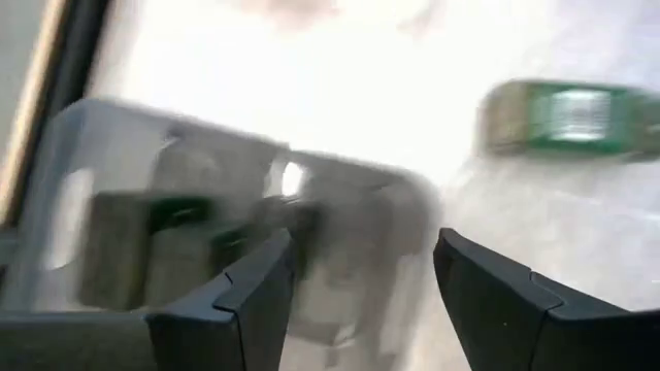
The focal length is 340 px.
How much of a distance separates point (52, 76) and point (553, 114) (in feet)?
1.08

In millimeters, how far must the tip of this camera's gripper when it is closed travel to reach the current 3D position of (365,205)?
135

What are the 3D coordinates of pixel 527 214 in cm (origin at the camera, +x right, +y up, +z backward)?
(14.2, -1.9, -24.2)

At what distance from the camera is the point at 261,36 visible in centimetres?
24.3

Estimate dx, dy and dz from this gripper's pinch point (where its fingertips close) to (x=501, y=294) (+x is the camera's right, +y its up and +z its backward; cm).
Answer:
(2.5, -0.3, 4.0)

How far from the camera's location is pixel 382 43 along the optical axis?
0.791ft

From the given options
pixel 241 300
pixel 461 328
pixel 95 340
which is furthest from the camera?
pixel 461 328

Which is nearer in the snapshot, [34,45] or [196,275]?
[196,275]

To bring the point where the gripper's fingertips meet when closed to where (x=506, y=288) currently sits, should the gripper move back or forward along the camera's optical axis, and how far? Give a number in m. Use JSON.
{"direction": "back", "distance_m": 0.042}

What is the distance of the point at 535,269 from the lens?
24.3cm

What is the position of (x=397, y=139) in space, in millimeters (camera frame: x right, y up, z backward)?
(47, 36, -243)

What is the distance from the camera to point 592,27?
0.24 meters

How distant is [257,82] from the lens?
0.24 metres

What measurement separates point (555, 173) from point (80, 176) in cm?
35.0

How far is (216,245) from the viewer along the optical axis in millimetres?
161

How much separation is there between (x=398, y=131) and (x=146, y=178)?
18.6 cm

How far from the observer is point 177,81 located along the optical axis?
244mm

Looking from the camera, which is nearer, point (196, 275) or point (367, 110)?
point (196, 275)

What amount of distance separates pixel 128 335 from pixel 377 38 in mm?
247

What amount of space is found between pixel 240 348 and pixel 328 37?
0.752 ft

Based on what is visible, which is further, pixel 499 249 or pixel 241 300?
pixel 499 249

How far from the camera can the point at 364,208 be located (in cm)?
24.3

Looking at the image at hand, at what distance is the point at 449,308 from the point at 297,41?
21.3 centimetres

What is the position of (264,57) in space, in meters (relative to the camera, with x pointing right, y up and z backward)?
(-0.050, 0.096, -0.243)

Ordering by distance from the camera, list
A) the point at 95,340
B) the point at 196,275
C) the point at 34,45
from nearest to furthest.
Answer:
the point at 95,340 → the point at 196,275 → the point at 34,45

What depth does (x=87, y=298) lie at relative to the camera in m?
0.16

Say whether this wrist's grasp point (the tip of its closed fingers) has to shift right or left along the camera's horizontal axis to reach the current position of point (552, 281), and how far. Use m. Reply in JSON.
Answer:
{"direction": "right", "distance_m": 0.036}
